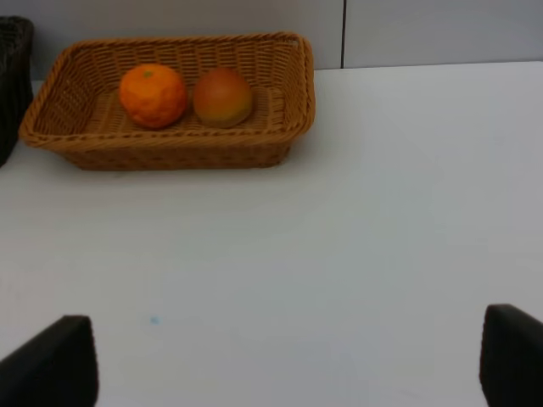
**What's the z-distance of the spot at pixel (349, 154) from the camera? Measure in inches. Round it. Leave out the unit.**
22

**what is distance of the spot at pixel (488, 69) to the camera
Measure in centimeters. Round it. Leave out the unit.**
66

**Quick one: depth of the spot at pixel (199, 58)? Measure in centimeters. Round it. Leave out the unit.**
64

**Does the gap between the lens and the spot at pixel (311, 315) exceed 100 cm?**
No.

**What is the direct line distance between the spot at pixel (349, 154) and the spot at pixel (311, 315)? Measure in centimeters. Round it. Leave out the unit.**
21

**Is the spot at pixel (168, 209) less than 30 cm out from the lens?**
No.

